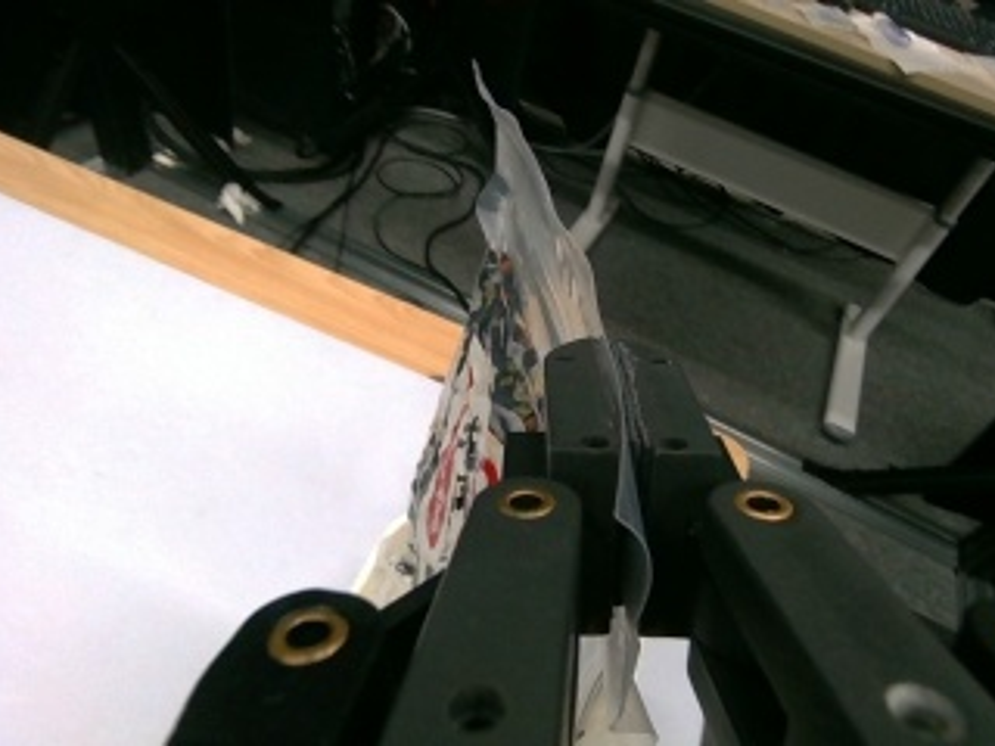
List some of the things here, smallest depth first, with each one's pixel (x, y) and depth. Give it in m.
- black cable: [216, 156]; 1.523 m
- black cable: [334, 166]; 1.724 m
- black cable: [365, 166]; 1.752 m
- black cable: [455, 169]; 1.822 m
- black cable: [595, 141]; 1.945 m
- black cable: [760, 219]; 1.972 m
- black cable: [430, 116]; 1.973 m

